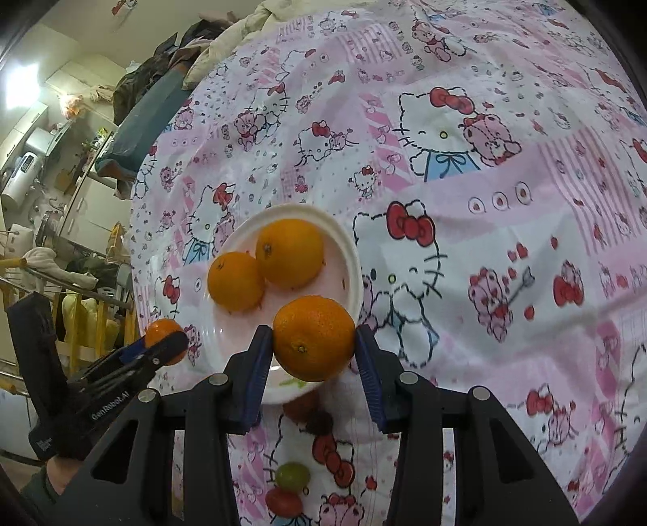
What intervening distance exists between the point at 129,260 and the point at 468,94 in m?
2.25

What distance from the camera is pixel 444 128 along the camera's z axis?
0.19 meters

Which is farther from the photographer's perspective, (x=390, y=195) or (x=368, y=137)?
(x=368, y=137)

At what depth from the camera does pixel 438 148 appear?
0.19 meters

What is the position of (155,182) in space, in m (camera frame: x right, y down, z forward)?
(-0.320, -0.177, 0.411)

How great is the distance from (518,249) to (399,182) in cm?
11.7

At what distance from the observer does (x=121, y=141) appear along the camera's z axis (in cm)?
36.1

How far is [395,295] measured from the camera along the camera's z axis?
0.18 meters

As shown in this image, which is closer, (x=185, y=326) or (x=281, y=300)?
(x=281, y=300)

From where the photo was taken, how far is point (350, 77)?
0.825 ft

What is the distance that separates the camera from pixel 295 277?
214 millimetres

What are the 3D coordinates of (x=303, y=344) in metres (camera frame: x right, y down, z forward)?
(-0.005, 0.034, 0.109)

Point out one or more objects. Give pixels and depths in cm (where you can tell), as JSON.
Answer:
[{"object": "red oval fruit", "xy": [284, 502]}, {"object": "green grape", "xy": [292, 476], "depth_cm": 16.1}]

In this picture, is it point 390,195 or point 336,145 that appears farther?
point 336,145

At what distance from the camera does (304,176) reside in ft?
0.90

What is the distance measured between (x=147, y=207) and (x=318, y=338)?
0.48 meters

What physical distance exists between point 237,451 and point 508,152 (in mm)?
389

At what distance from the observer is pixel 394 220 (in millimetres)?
199
